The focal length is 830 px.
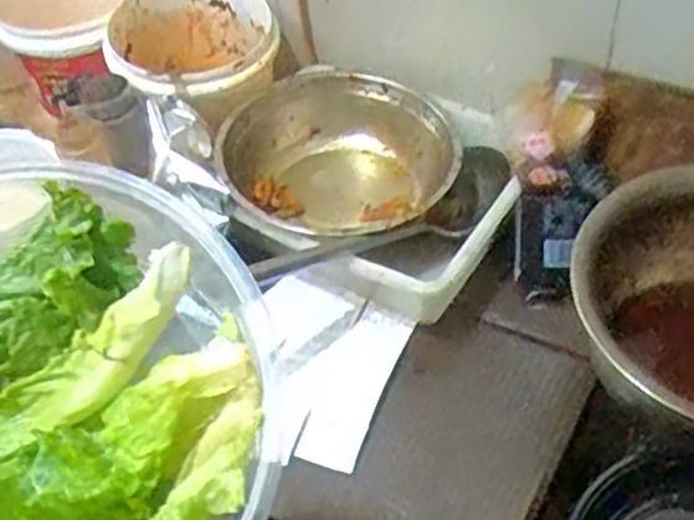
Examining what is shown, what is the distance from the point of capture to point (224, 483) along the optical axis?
1.100 feet

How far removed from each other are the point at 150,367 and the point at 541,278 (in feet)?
1.70

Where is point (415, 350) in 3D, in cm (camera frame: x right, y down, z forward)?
(6.7, 8.9, 81.1)

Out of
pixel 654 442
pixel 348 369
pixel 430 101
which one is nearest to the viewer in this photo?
pixel 654 442

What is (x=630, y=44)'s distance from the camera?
788 millimetres

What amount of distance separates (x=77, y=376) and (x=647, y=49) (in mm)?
640

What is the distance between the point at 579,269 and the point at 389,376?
0.721 feet

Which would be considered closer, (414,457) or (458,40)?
(414,457)

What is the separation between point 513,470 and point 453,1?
0.53 meters

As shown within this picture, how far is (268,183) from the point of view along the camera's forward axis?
90.5 cm

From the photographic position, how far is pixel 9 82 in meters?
1.05

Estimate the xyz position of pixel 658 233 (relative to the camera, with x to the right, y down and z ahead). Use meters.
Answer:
(0.288, -0.024, 0.757)

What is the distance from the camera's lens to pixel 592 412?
71.4 cm

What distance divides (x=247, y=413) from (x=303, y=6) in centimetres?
71.7

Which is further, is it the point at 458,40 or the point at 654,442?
the point at 458,40

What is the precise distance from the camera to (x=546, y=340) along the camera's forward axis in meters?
0.79

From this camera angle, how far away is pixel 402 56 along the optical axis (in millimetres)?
1000

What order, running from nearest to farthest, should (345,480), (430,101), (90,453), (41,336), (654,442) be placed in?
(90,453) → (41,336) → (654,442) → (345,480) → (430,101)

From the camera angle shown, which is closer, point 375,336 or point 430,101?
point 375,336

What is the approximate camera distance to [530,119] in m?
0.80

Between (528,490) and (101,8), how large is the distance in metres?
0.76

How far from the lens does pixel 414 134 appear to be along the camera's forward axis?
922mm

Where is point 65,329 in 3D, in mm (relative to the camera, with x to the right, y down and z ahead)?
(-131, 32, 387)
